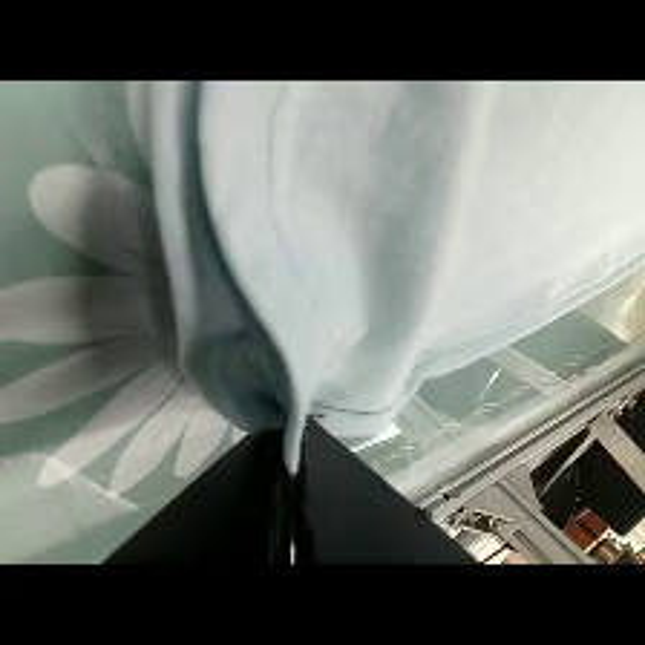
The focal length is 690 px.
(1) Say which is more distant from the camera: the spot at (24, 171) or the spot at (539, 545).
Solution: the spot at (539, 545)
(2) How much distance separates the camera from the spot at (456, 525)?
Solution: approx. 41.6 cm
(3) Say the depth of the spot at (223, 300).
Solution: approx. 13.7 cm
